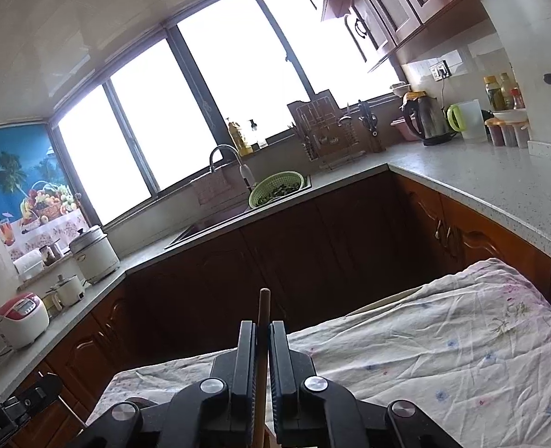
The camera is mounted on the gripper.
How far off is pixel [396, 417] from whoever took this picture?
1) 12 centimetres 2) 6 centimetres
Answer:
2
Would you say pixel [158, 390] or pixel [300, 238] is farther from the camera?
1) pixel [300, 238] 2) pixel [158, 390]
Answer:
1
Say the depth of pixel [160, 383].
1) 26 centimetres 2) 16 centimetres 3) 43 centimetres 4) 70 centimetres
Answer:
3
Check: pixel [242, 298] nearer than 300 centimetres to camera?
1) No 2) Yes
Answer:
2
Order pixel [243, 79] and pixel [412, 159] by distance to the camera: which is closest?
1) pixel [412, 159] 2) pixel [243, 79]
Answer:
1
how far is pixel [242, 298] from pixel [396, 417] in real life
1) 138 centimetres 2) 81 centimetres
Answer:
1
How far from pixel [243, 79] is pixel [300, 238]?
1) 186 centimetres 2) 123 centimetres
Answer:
2
